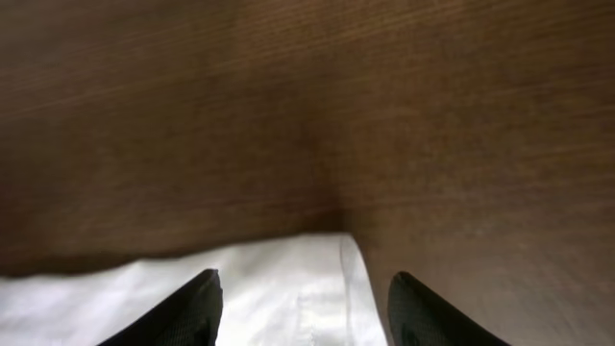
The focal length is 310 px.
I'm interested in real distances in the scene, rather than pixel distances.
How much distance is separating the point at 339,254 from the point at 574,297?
0.091 m

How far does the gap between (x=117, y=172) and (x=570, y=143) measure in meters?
0.204

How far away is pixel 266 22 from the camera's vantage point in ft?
0.485

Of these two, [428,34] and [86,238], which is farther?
[86,238]

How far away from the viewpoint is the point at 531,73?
126 mm

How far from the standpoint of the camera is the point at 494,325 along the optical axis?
0.405 feet

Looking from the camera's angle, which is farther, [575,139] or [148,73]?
[148,73]

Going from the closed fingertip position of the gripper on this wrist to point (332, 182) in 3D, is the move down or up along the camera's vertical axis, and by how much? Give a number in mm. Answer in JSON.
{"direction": "up", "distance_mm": 30}

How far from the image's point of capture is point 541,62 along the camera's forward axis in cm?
12.6

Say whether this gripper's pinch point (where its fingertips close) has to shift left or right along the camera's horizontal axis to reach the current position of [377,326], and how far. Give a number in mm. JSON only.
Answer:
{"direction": "right", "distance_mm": 31}

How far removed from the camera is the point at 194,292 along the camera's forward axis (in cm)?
7.5

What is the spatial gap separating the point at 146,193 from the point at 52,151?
63mm

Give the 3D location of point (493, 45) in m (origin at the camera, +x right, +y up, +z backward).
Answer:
(0.079, 0.053, -0.129)

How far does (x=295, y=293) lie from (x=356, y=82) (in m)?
0.098

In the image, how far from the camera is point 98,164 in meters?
0.161

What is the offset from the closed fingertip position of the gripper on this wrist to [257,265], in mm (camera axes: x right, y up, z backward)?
(-21, -8, -47)

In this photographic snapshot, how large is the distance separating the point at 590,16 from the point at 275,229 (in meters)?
0.156

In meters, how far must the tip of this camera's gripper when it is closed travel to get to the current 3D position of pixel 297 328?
0.054

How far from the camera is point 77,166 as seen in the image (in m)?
0.163

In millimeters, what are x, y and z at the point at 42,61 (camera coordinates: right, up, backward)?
(-145, 61, -171)

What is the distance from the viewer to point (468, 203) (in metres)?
0.128

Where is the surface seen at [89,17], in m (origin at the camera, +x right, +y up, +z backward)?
(-0.116, 0.083, -0.166)

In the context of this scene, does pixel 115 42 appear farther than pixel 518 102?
Yes

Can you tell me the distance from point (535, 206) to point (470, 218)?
0.082ft

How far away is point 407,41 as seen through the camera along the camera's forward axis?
13.6 centimetres
